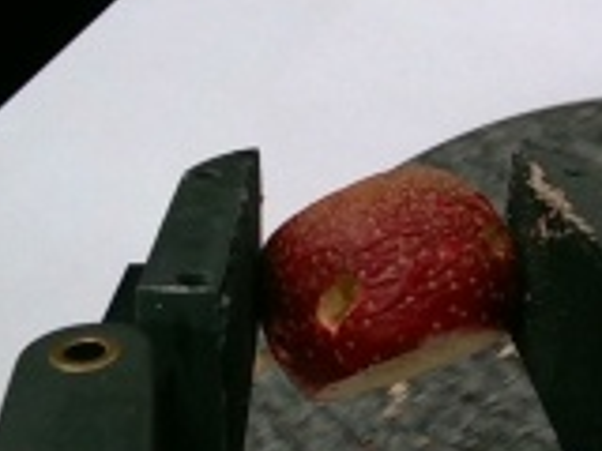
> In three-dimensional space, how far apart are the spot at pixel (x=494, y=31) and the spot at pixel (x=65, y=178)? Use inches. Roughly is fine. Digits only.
8
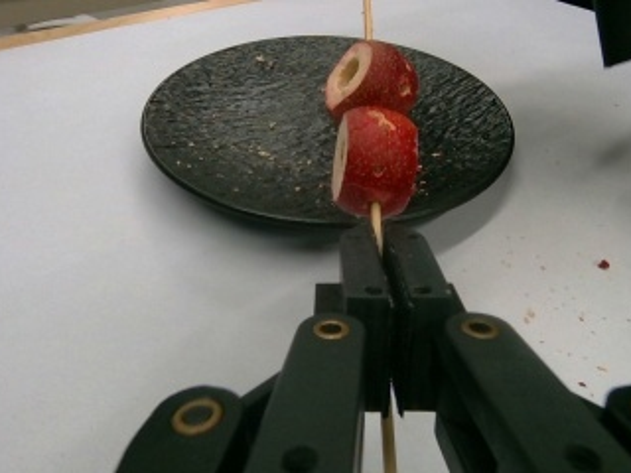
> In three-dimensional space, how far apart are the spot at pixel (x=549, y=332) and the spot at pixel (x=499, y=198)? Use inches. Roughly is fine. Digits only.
3
